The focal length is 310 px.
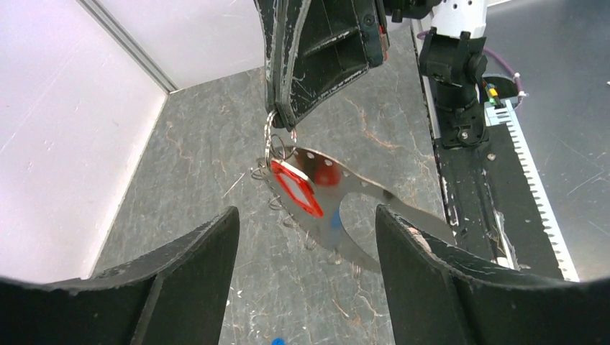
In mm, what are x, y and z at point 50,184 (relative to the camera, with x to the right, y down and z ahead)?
(-532, 22, 631)

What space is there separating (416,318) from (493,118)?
518 mm

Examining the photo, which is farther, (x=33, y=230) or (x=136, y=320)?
(x=33, y=230)

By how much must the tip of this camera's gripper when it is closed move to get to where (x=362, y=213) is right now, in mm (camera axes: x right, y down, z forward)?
(88, 46, 358)

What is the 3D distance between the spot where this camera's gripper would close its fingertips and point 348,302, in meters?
0.34

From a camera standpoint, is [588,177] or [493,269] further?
[588,177]

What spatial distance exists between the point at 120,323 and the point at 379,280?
42.8cm

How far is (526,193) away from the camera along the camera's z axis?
0.43 m

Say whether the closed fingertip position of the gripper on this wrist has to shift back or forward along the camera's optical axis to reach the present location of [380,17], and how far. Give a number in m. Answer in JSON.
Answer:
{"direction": "forward", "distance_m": 0.033}

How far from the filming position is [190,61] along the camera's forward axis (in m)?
0.89

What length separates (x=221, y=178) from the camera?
2.179 ft

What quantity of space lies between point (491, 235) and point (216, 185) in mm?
510

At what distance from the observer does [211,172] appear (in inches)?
26.90

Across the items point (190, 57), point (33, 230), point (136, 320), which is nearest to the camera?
point (136, 320)

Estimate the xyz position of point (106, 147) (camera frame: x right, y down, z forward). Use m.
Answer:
(-0.497, -0.063, 0.753)

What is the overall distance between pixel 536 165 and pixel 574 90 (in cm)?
15.6

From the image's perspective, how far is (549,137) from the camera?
46.4 centimetres

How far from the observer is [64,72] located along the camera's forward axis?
0.69 metres

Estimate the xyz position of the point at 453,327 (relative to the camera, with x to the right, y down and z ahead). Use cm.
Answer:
(3.2, 3.4, 6.9)

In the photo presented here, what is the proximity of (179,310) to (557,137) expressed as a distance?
0.56 m

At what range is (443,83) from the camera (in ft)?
1.64

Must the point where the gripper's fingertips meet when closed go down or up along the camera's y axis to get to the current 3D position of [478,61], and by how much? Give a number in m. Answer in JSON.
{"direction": "up", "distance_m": 0.176}

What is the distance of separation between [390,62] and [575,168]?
38.9 centimetres

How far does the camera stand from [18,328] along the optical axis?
0.04m

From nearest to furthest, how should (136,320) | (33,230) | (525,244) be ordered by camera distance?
(136,320), (525,244), (33,230)

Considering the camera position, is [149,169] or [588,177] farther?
[149,169]

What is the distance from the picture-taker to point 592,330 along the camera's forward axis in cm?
3.9
